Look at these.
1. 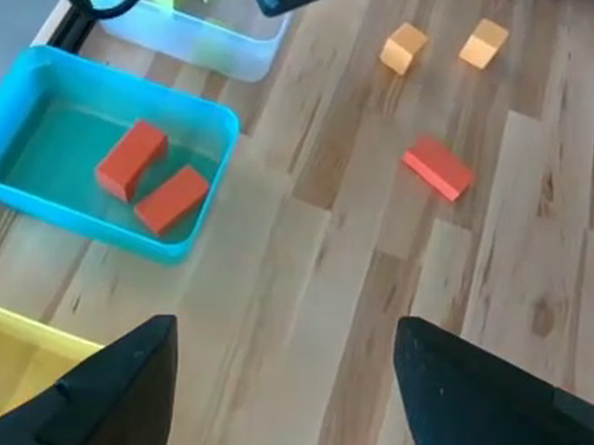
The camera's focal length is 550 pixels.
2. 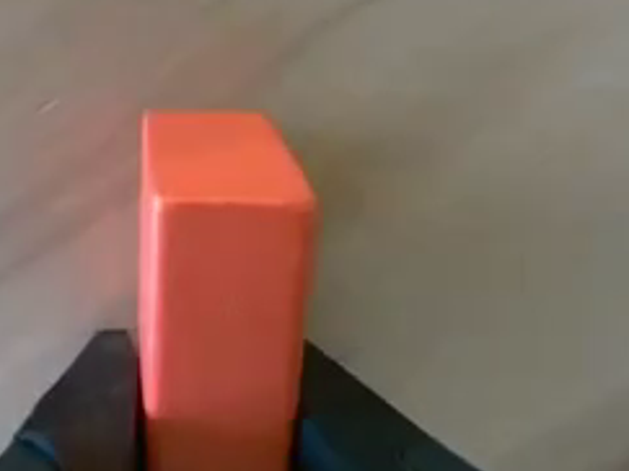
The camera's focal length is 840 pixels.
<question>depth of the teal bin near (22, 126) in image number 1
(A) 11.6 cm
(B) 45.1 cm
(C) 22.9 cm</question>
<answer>B</answer>
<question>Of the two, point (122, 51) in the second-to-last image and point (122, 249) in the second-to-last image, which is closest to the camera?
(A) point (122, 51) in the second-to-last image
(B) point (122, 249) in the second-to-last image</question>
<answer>B</answer>
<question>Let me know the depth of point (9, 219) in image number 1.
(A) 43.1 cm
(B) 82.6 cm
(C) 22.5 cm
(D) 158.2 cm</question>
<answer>A</answer>
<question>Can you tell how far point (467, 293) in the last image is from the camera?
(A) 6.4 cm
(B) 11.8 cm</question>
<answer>B</answer>
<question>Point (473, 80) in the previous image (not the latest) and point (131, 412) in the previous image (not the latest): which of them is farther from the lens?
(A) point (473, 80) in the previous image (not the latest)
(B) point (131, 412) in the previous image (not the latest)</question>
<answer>A</answer>
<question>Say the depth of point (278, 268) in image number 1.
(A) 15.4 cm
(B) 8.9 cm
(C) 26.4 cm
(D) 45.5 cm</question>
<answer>D</answer>
